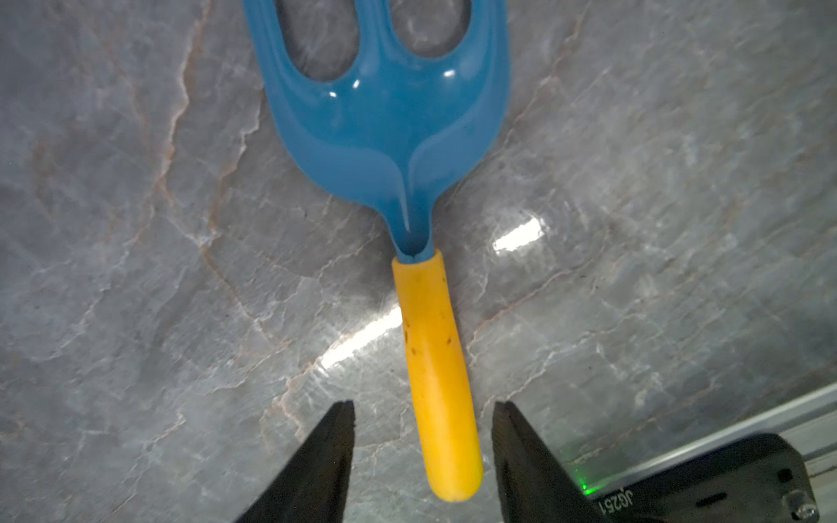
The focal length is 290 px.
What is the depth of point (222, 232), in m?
0.11
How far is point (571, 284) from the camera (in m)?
0.12
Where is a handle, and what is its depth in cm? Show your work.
Location: (443, 404)
Edge pixels: (409, 382), (466, 372)
Size in the image = √((466 - 409)² + (382 - 372)²) = 58 px
Actual size ≈ 2.1 cm
Depth = focal length · actual size / size in the image = 290 · 2.1 / 58 = 10.5 cm
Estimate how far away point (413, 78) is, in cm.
8.6
